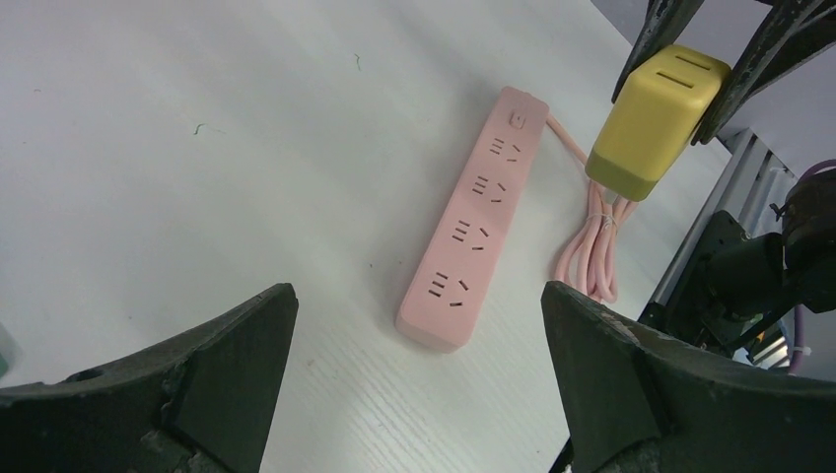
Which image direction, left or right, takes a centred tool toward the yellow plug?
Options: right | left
right
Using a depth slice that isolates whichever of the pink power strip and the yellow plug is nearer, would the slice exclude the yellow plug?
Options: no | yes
no
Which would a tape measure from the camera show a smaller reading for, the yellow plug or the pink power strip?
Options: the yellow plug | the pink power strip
the yellow plug
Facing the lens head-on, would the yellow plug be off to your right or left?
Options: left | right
left
